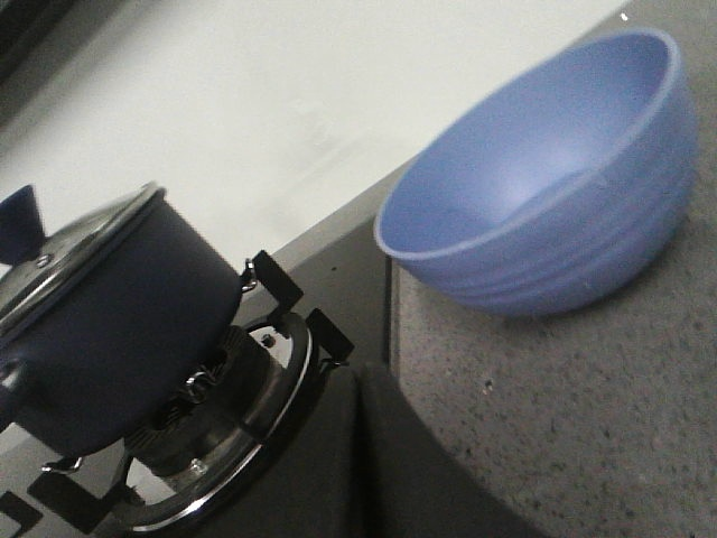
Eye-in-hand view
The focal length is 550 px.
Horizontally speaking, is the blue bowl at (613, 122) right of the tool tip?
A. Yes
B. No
A. Yes
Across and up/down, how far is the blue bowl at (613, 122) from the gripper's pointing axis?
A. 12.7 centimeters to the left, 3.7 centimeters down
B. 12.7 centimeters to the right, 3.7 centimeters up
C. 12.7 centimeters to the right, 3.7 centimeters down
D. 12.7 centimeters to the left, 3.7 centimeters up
B. 12.7 centimeters to the right, 3.7 centimeters up
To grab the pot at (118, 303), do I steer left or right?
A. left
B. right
A. left
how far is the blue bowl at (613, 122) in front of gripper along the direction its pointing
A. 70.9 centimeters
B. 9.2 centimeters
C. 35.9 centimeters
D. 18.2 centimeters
D. 18.2 centimeters
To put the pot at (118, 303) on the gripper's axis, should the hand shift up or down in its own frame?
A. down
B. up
A. down
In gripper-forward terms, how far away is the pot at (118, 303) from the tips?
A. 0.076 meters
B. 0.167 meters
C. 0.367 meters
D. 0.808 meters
B. 0.167 meters
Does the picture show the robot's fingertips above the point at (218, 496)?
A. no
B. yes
B. yes
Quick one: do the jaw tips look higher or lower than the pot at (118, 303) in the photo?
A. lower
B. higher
A. lower
